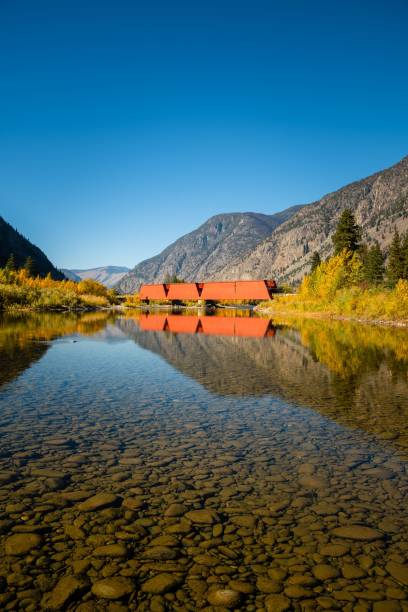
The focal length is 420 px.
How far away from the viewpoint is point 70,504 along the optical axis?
6.20 m

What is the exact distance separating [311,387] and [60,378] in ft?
29.6

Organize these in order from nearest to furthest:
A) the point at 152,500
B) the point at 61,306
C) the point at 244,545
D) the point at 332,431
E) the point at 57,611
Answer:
the point at 57,611 < the point at 244,545 < the point at 152,500 < the point at 332,431 < the point at 61,306

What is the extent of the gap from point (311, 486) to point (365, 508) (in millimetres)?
951

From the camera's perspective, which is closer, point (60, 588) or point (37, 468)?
point (60, 588)

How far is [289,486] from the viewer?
6938 millimetres

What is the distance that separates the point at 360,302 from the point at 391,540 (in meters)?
47.3

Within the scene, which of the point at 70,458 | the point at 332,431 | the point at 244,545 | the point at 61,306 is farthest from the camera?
the point at 61,306

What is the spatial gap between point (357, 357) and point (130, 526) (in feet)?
57.3

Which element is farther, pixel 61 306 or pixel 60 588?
pixel 61 306

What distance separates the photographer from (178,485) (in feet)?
22.7

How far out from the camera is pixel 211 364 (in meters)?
19.1

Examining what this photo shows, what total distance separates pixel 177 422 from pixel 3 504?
188 inches

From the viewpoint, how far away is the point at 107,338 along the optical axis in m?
29.9

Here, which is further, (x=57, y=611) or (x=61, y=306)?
(x=61, y=306)

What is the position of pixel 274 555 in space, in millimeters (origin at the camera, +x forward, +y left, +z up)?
(5078, -853, -3020)

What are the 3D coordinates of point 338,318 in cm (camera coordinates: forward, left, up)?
(5175, -1659, -154)

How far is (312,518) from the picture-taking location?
19.6 ft

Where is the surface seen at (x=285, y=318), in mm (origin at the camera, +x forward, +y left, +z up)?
(57500, -11168, -1713)

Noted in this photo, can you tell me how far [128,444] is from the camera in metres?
8.76

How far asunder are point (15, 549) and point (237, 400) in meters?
8.22

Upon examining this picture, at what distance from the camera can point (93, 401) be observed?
12.2 metres

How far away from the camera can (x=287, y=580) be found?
4.63m
